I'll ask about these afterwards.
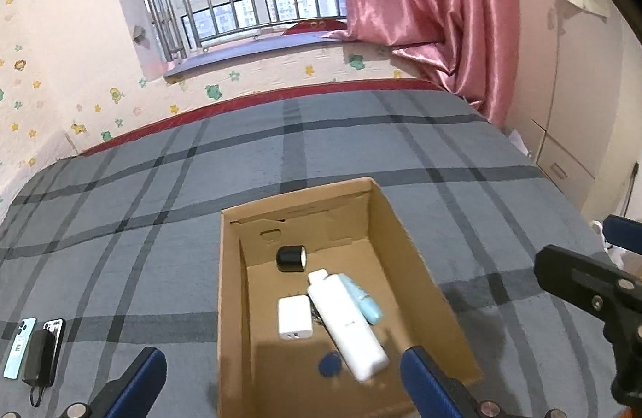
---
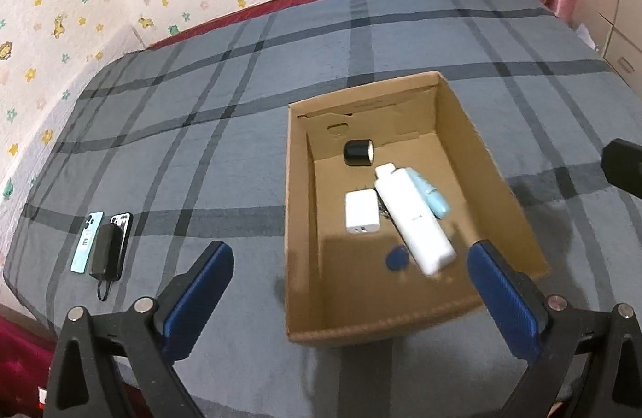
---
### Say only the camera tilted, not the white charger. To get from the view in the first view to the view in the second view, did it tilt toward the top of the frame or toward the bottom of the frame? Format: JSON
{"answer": "toward the bottom of the frame"}

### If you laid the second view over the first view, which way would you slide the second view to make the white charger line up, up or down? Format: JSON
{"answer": "down"}

